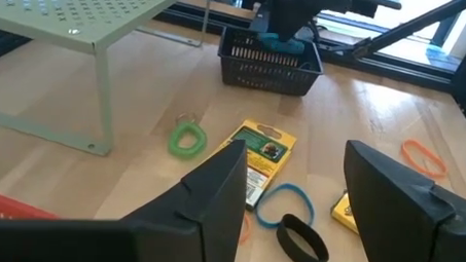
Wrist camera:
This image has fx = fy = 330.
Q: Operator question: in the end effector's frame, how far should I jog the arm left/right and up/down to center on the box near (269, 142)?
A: left by 0.6 centimeters; down by 12.9 centimeters
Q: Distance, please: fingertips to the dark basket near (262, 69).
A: 37.3 centimeters
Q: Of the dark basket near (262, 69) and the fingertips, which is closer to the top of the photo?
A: the dark basket near (262, 69)
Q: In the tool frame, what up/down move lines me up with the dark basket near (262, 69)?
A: down by 6.9 centimeters
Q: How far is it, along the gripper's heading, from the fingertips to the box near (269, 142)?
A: 25.8 centimeters
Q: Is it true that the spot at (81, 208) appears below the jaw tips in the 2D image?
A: yes
